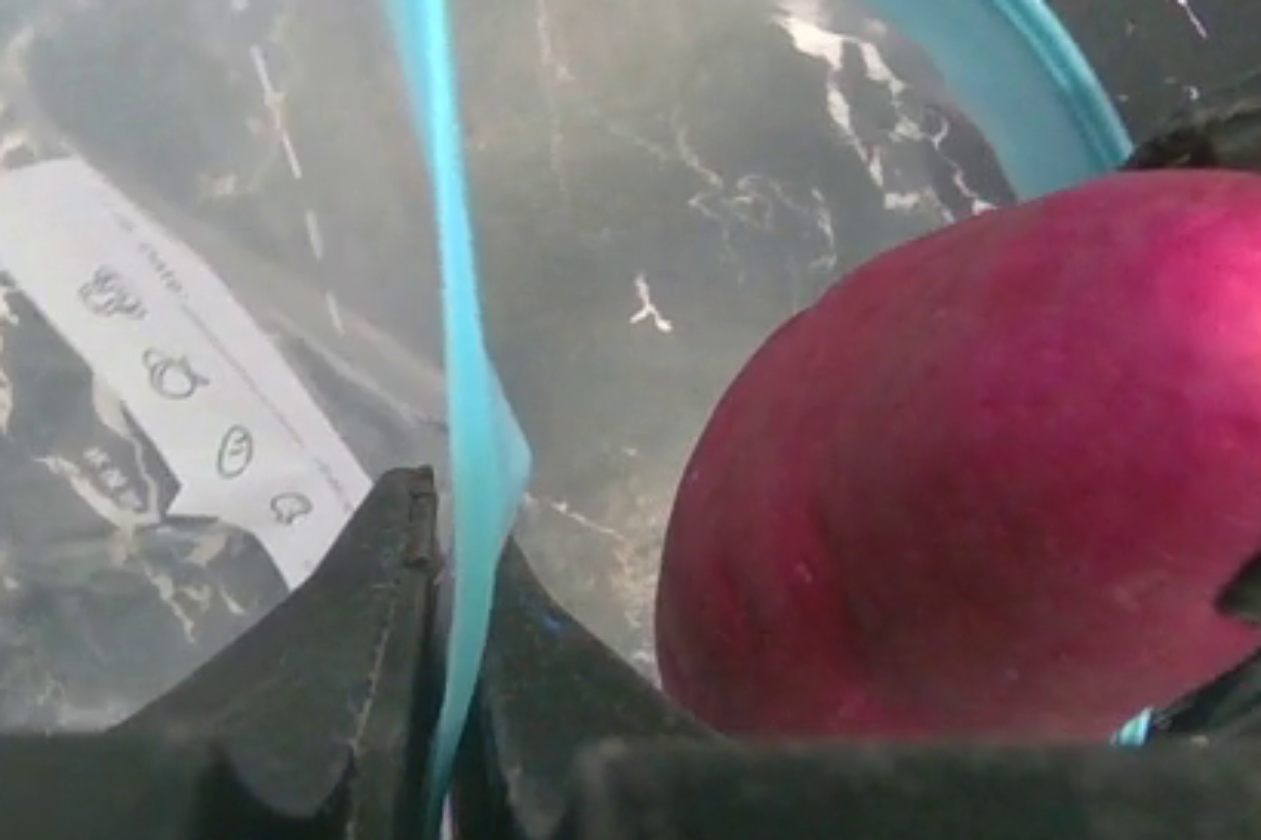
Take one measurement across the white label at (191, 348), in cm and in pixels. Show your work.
Real size ~ 3.5 cm
Endpoints: (124, 397), (244, 310)
Apparent size = sqrt((244 - 124)**2 + (397 - 310)**2) = 148 px
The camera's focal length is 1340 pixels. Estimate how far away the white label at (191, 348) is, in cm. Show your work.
Depth = focal length * real size / apparent size = 1340 * 3.5 / 148 = 31.7 cm
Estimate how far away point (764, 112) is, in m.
0.329
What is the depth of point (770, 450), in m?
0.113
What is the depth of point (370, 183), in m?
0.327
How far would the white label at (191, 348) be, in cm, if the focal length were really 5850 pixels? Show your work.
Depth = focal length * real size / apparent size = 5850 * 3.5 / 148 = 138.3 cm
